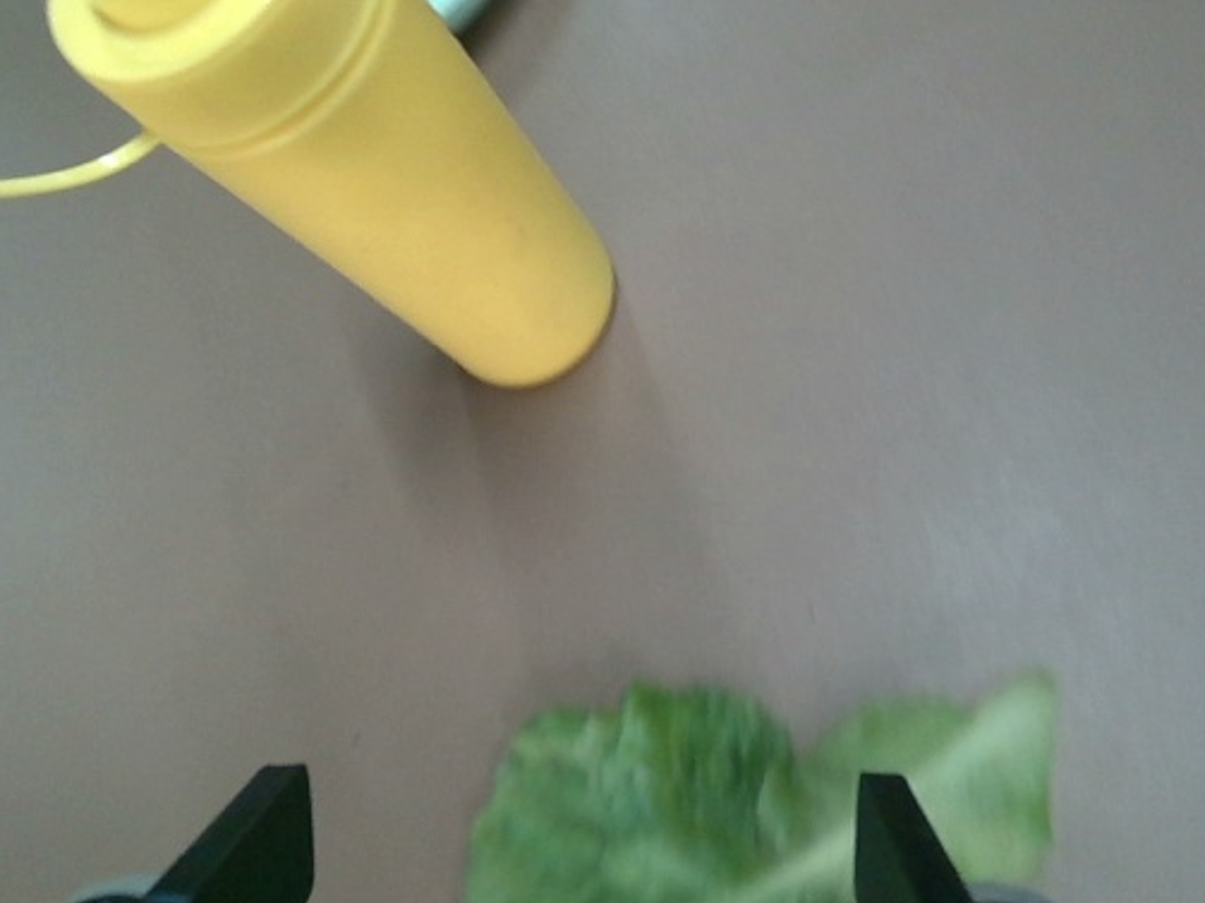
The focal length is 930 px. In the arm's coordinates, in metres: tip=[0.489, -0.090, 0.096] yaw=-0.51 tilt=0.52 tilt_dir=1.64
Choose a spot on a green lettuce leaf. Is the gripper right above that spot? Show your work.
Green lettuce leaf: pixel (662, 856)
Going straight down, the gripper lands at: (721, 776)
Error right in the picture ≈ -0.013 m
Error up in the picture ≈ -0.019 m
Picture right, in the arm's axes = (cos(yaw), sin(yaw)) = (cos(-0.51), sin(-0.51)) = (0.873, -0.488)
Picture up, in the arm's axes = (-sin(yaw), cos(yaw)) = (0.488, 0.873)
Move = error right × picture right + error up × picture up = -0.013 × (0.873, -0.488) + (-0.019) × (0.488, 0.873) = (-0.021, -0.010) m
New position = tip + move = (0.489, -0.090) + (-0.021, -0.010) = (0.468, -0.100) m
Length of the move = √((-0.021)² + (-0.010)²) = 0.023 m
Lined up (within 0.02 m)? 0.023 ≥ 0.02, so no
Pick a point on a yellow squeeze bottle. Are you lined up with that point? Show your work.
Yellow squeeze bottle: pixel (235, 8)
Going straight down, the gripper lands at: (721, 776)
Error right in the picture ≈ -0.047 m
Error up in the picture ≈ 0.134 m
Picture right, in the arm's axes = (cos(yaw), sin(yaw)) = (cos(-0.51), sin(-0.51)) = (0.873, -0.488)
Picture up, in the arm's axes = (-sin(yaw), cos(yaw)) = (0.488, 0.873)
Move = error right × picture right + error up × picture up = -0.047 × (0.873, -0.488) + 0.134 × (0.488, 0.873) = (0.024, 0.140) m
New position = tip + move = (0.489, -0.090) + (0.024, 0.140) = (0.513, 0.050) m
Length of the move = √(0.024² + 0.140²) = 0.142 m
Lined up (within 0.02 m)? 0.142 ≥ 0.02, so no
